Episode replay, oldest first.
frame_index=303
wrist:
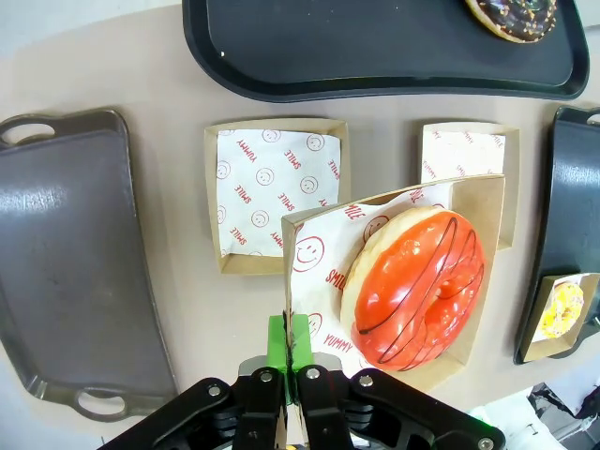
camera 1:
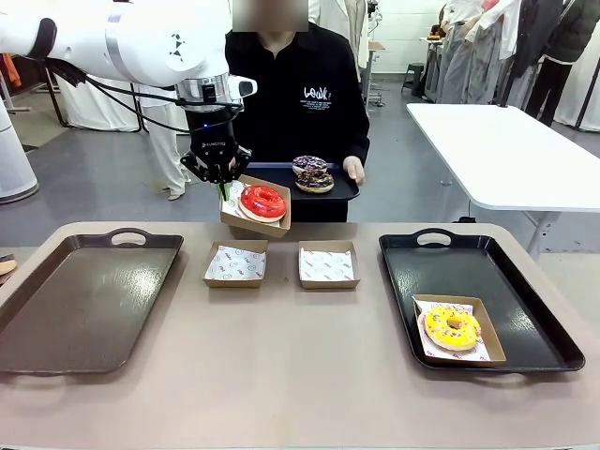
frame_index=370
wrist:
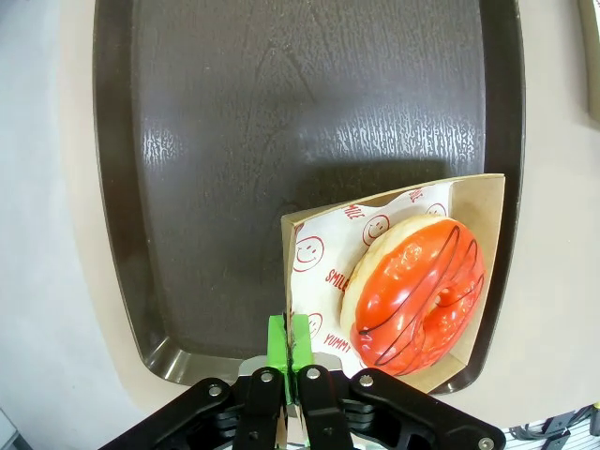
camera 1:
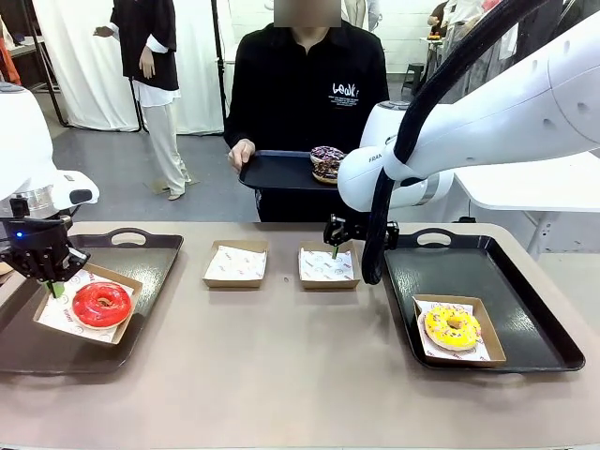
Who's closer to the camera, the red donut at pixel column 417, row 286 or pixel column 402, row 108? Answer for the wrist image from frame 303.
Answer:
I'd say the red donut at pixel column 417, row 286.
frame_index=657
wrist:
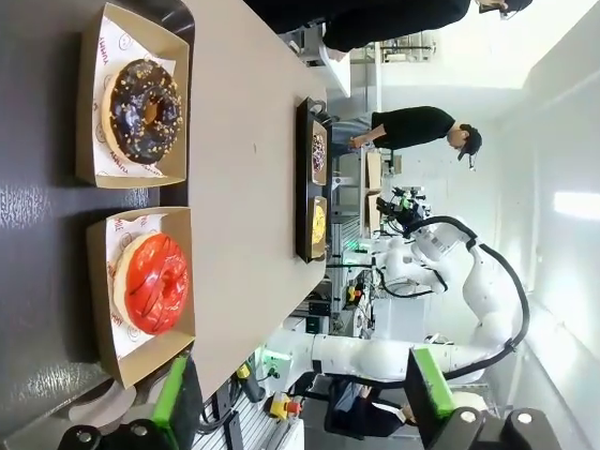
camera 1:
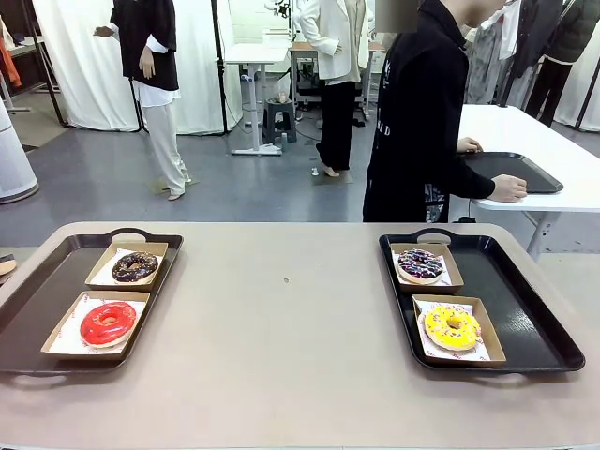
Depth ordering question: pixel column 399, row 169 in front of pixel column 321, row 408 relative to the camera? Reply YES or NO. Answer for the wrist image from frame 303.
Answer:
NO
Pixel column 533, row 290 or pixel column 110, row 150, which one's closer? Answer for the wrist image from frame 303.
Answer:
Pixel column 110, row 150 is nearer.
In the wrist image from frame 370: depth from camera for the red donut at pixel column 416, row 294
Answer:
0.15 m from the camera.
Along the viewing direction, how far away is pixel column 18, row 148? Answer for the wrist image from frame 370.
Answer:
Its depth is about 0.24 m.
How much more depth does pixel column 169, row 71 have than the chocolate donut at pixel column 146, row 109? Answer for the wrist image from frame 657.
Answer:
Approximately 0.05 m.
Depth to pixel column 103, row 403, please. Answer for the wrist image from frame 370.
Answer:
I'd say 0.37 m.
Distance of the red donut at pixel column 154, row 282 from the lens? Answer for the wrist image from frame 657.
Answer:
0.32 m from the camera.
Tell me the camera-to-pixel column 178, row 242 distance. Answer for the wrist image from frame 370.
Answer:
Close to 0.25 m.
